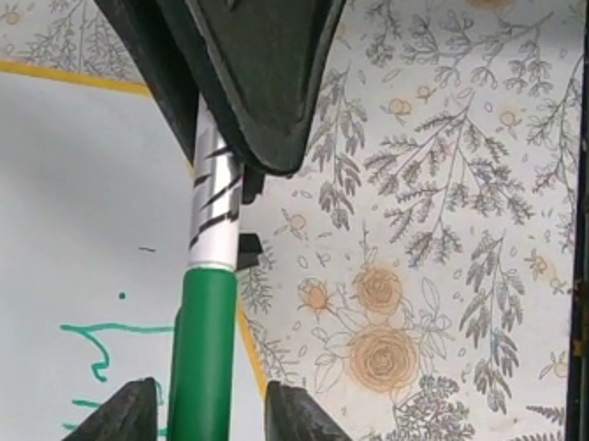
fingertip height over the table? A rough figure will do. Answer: 30 cm.
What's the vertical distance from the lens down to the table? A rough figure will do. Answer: 45 cm.
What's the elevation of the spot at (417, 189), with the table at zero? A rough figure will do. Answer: 0 cm.
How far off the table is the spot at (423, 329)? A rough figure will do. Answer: 0 cm.
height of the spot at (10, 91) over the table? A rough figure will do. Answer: 11 cm.
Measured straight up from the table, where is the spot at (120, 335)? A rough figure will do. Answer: 9 cm.
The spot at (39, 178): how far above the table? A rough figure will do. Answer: 11 cm.
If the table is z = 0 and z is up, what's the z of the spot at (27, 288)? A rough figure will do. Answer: 13 cm.
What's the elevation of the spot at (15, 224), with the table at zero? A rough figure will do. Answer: 12 cm.
